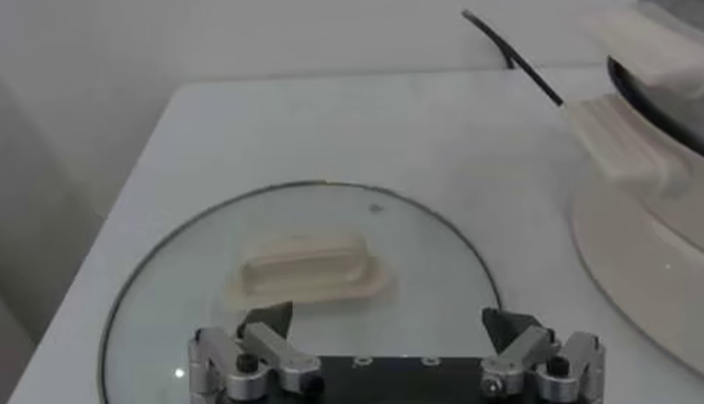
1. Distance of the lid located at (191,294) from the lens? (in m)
0.353 m.
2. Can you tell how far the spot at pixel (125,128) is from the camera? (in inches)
26.0 in.
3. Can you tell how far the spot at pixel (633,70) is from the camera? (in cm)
22.3 cm.
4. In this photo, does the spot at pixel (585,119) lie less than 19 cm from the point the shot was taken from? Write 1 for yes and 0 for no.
0
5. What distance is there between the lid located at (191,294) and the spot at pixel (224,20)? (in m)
0.368 m.
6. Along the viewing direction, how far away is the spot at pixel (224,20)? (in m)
0.577 m.
